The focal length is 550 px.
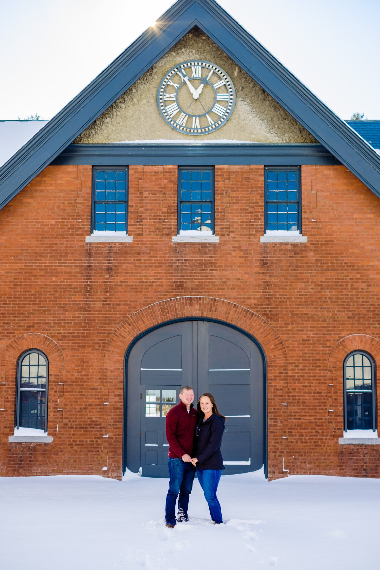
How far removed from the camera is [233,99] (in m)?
11.4

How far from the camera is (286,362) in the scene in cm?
1102

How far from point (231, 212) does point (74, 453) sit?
5.81m

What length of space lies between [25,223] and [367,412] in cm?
798

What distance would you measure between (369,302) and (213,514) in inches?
232

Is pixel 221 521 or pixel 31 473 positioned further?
pixel 31 473

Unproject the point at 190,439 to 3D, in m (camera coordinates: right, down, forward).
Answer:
(0.01, 1.97, 6.98)

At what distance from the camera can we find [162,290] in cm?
1116

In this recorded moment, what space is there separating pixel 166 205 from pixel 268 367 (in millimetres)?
3930

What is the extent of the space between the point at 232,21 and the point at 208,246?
14.7 feet

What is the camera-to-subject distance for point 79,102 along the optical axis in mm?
10852

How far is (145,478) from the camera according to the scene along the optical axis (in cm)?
1103

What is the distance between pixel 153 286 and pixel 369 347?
178 inches

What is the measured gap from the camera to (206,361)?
11297mm

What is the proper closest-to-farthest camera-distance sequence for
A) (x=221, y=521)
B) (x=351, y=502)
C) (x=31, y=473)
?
(x=221, y=521)
(x=351, y=502)
(x=31, y=473)

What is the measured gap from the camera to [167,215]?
11320 millimetres

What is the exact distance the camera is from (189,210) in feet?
37.7

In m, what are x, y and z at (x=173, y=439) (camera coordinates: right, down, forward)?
(-0.21, 1.94, 6.89)

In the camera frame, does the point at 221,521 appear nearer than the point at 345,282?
Yes

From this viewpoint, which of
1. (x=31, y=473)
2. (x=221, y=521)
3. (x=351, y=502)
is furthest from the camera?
(x=31, y=473)

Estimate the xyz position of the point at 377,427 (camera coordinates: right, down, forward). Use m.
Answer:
(3.74, 2.84, 10.91)

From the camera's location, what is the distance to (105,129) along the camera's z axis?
11.5m
